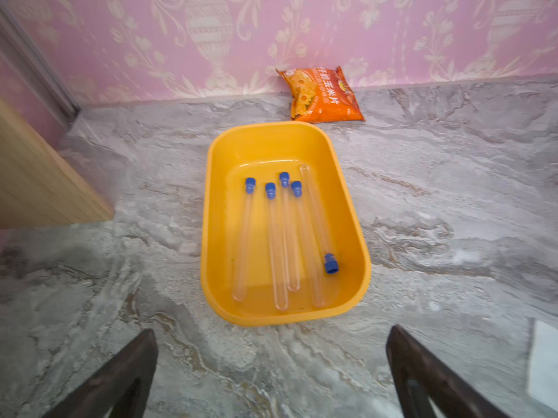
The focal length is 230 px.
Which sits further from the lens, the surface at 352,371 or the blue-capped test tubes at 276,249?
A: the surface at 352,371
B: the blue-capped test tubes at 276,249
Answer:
B
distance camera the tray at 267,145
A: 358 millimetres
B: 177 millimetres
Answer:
A
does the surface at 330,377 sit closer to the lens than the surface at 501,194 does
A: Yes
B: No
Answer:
A
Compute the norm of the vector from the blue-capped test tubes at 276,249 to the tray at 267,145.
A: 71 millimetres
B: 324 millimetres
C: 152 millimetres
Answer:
C
